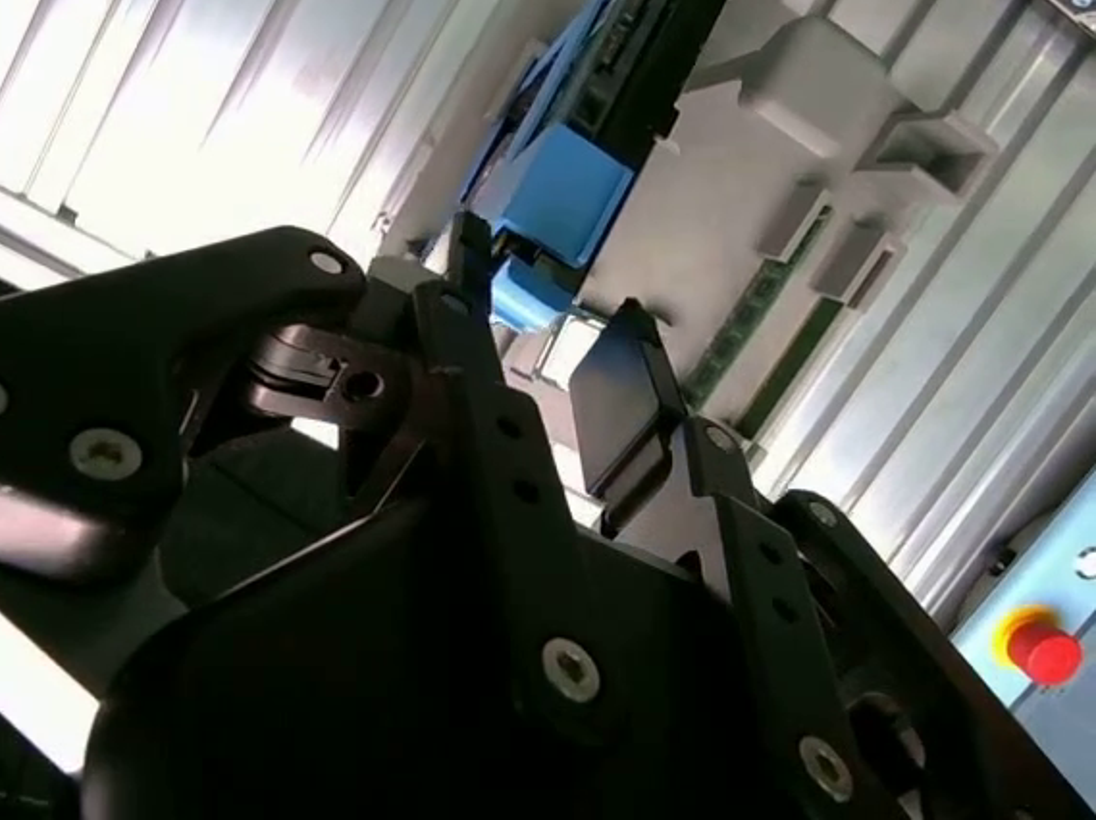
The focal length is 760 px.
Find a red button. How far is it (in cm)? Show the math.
Location: (1043, 647)
Opposite edges: (1030, 676), (1058, 630)
Span in pixels = sqrt((1058 - 1030)**2 + (676 - 630)**2) = 54 px
Actual span ~ 2.7 cm
Depth = focal length * actual span / span in pixels = 760 * 2.7 / 54 = 38.0 cm
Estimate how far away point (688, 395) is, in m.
0.352
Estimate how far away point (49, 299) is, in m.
0.079
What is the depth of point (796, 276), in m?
0.356
